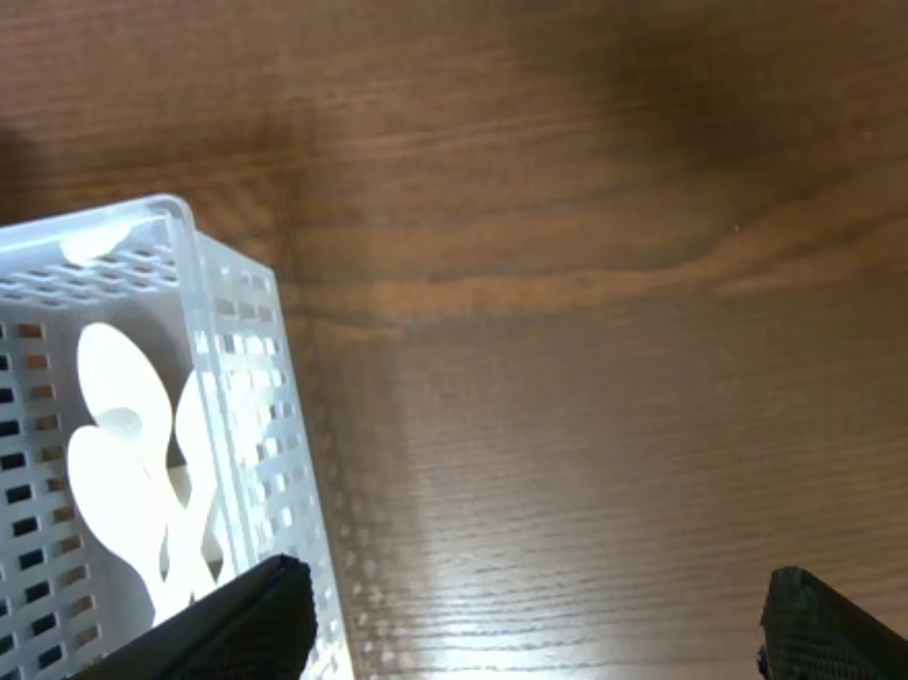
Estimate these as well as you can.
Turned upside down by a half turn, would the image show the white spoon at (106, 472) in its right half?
Yes
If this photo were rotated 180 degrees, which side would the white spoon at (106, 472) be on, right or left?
Right
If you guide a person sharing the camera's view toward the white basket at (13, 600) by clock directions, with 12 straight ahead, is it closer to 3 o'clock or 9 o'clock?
9 o'clock
